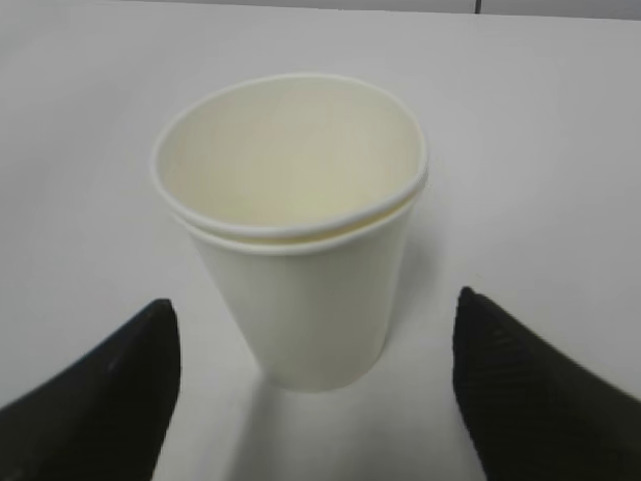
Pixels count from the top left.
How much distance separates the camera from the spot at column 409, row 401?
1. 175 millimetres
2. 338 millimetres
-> 1
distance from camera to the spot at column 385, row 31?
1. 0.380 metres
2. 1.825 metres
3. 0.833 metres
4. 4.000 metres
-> 1
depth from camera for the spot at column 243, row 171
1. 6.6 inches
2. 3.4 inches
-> 1
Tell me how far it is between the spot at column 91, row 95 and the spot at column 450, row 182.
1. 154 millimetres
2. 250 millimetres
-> 2
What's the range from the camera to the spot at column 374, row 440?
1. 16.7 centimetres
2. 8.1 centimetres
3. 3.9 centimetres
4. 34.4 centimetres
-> 1
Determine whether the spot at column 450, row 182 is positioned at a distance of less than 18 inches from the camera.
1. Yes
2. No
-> 1
